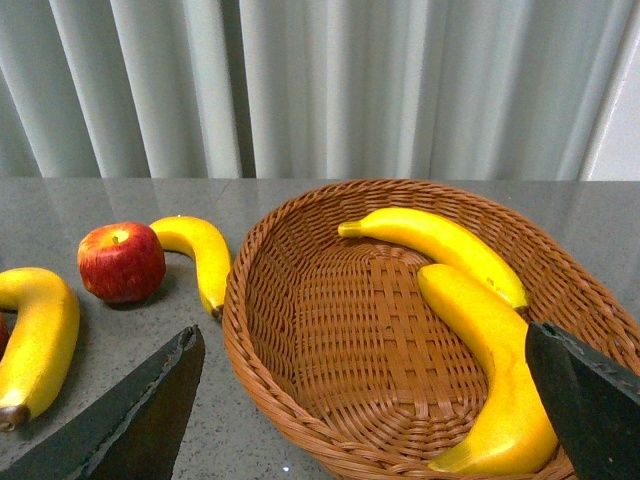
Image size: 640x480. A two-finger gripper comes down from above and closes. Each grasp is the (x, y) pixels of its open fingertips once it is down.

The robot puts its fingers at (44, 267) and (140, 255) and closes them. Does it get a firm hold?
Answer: No

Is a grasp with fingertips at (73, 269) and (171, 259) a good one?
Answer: Yes

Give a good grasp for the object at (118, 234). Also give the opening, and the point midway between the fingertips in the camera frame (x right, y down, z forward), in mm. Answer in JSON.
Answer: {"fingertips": [[69, 280], [175, 252]], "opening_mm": 90, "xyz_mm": [-177, 18, 358]}

